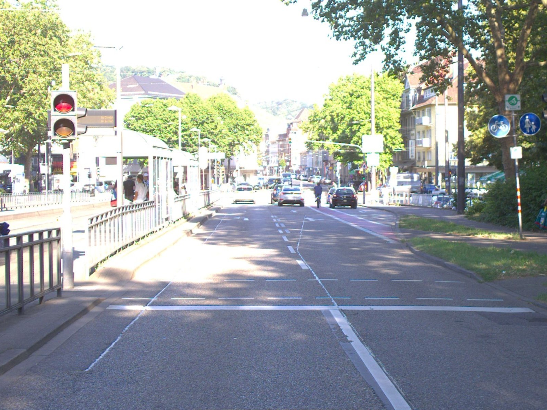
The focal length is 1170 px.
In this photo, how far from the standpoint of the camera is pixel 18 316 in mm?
13942

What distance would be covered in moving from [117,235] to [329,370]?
12815 mm

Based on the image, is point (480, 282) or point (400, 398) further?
point (480, 282)

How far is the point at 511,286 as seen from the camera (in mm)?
19135

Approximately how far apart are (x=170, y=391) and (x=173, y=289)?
30.8 feet

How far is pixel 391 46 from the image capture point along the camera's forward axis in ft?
168

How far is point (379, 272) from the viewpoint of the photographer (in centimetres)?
2202

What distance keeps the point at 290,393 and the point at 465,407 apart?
4.56ft

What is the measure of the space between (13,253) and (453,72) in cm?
3994

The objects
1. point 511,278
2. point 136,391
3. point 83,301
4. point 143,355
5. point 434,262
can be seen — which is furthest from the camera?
point 434,262

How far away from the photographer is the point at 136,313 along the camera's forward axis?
49.3 ft

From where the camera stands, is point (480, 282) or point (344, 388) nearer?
point (344, 388)

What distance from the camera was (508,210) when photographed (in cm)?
4420

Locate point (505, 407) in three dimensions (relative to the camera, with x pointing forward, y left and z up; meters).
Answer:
(8.67, -1.72, -1.49)

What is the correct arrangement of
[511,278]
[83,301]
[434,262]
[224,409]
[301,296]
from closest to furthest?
[224,409] < [83,301] < [301,296] < [511,278] < [434,262]

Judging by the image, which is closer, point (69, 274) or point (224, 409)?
point (224, 409)

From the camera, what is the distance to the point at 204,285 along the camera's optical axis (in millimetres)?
19279

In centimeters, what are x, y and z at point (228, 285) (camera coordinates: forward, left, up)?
(1924, 74, -131)

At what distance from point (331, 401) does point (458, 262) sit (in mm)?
15550

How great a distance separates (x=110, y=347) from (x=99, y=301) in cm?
409

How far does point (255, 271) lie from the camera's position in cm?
2221

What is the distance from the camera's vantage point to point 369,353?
11.4 metres

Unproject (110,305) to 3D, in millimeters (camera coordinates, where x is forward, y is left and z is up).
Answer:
(15854, 2208, -1357)
